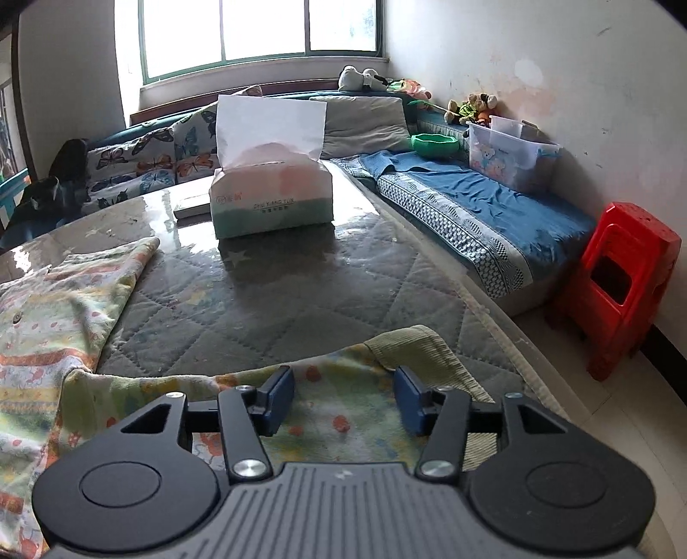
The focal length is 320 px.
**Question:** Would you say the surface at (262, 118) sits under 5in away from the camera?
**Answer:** no

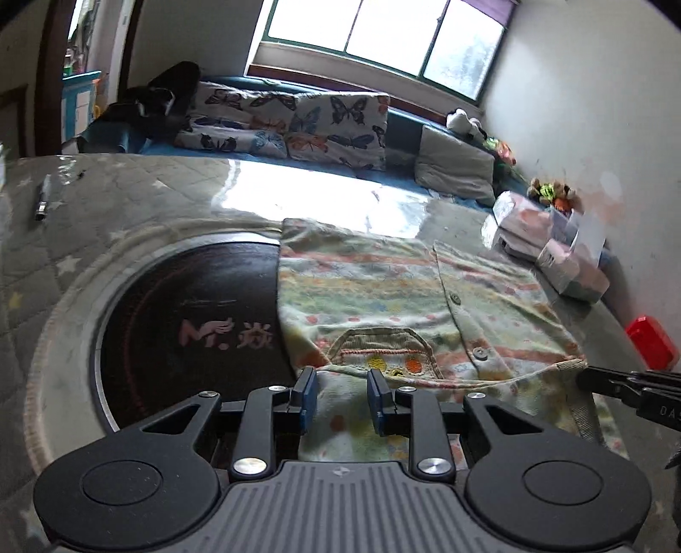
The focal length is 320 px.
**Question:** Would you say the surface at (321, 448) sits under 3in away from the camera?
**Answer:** no

